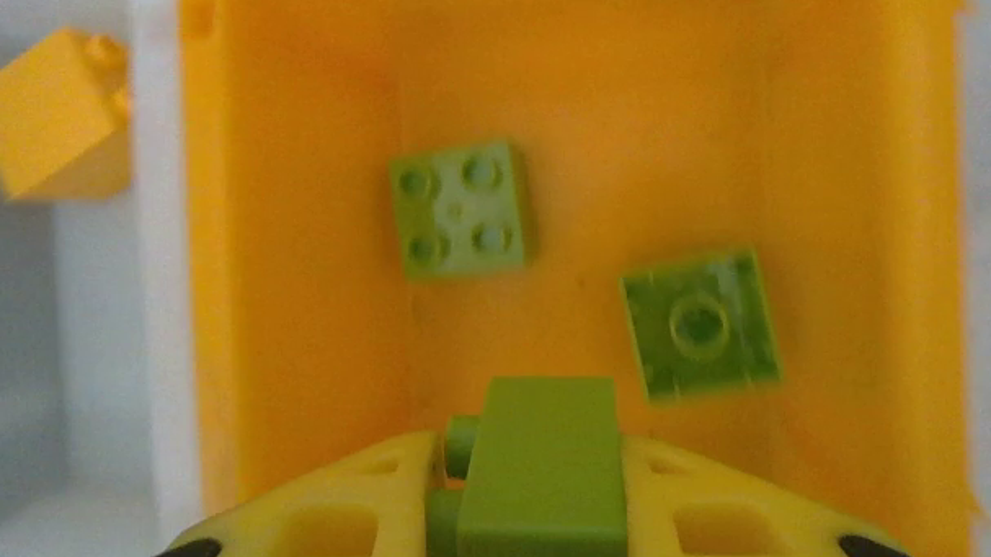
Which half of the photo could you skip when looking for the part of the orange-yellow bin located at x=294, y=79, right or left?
Right.
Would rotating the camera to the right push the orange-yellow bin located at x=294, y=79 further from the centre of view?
Yes.
